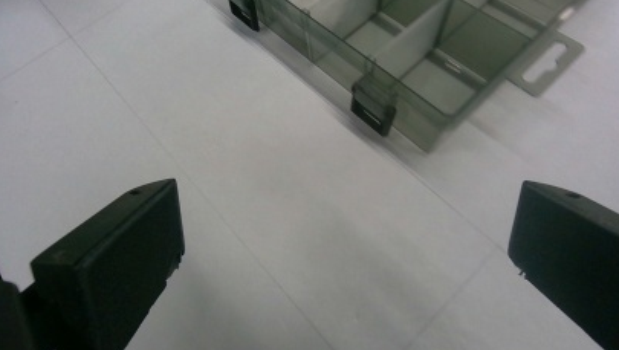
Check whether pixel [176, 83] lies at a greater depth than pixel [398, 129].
yes
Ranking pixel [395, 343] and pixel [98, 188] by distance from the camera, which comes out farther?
pixel [98, 188]
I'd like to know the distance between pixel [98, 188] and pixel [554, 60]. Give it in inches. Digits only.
10.2
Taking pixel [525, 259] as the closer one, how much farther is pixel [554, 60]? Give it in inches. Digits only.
3.1
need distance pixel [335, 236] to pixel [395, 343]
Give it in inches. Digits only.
2.2
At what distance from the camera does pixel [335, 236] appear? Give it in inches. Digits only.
6.8
